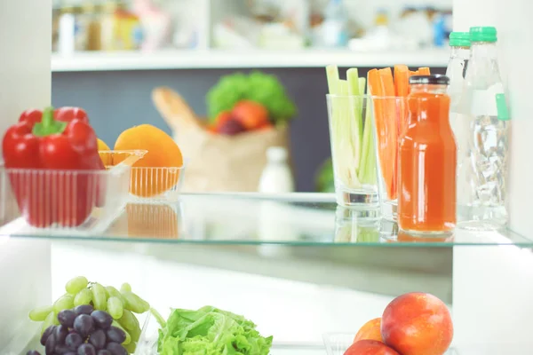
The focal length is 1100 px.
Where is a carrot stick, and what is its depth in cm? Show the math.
Location: (385, 125)
Opposite edges: (379, 70), (392, 198)
Apparent size = √((392 - 379)² + (198 - 70)²) = 129 px
True size ≈ 14.5 cm
Distance from the camera = focal length · true size / apparent size = 1100 · 14.5 / 129 = 123.6 cm
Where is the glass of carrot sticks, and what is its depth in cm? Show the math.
Location: (389, 127)
Opposite edges: (385, 217), (396, 65)
Apparent size = √((396 - 385)² + (217 - 65)²) = 152 px
True size ≈ 17.3 cm
Distance from the camera = focal length · true size / apparent size = 1100 · 17.3 / 152 = 125.2 cm
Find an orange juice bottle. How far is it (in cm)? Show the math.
Location: (426, 161)
Opposite edges: (426, 233), (428, 75)
Apparent size = √((428 - 426)² + (233 - 75)²) = 158 px
True size ≈ 16.4 cm
Distance from the camera = focal length · true size / apparent size = 1100 · 16.4 / 158 = 114.2 cm
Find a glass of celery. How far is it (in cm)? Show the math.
Location: (351, 140)
Opposite edges: (335, 66), (360, 206)
Apparent size = √((360 - 335)² + (206 - 66)²) = 142 px
True size ≈ 16.6 cm
Distance from the camera = focal length · true size / apparent size = 1100 · 16.6 / 142 = 128.6 cm
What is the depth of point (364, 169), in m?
1.282
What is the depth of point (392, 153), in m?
1.238
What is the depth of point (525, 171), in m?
1.189
